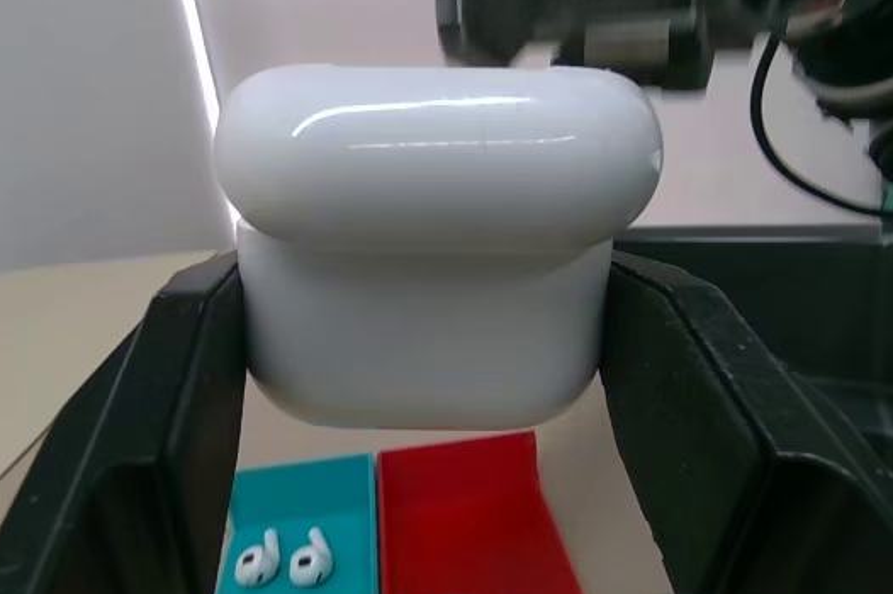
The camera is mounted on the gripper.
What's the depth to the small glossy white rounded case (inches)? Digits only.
2.9
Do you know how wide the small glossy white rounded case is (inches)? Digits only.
1.9
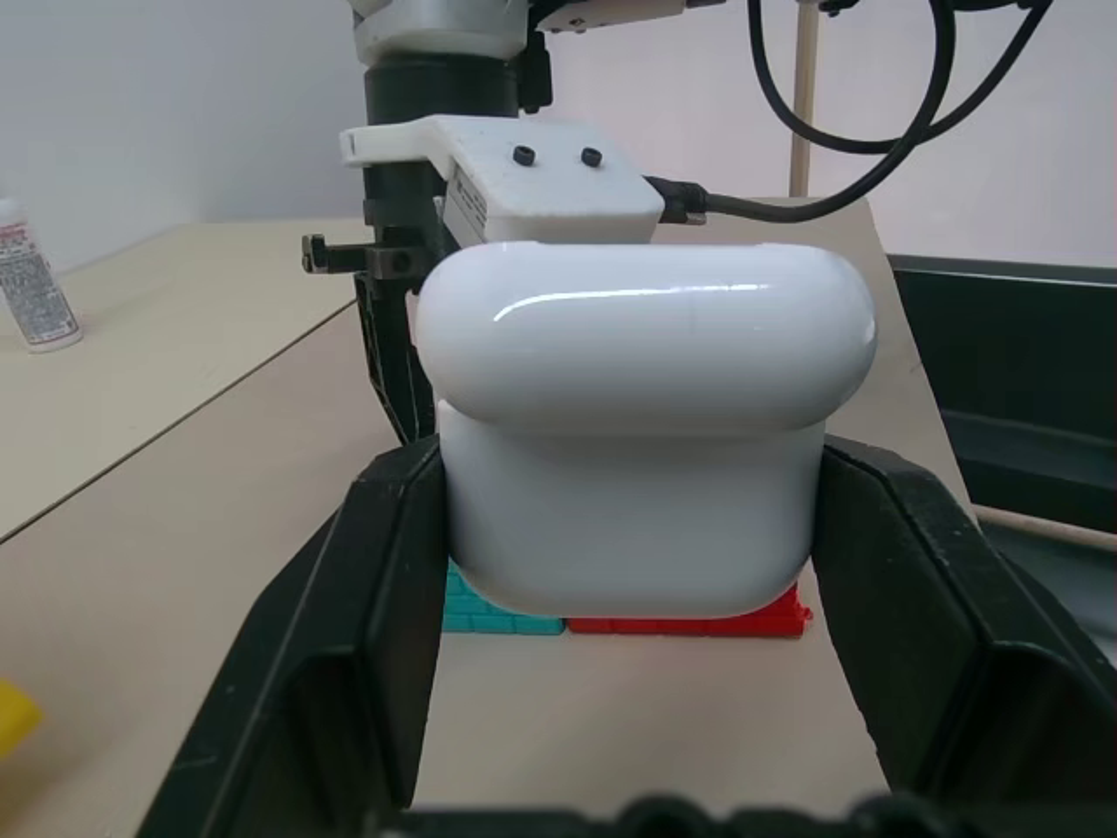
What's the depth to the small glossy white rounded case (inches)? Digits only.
2.8
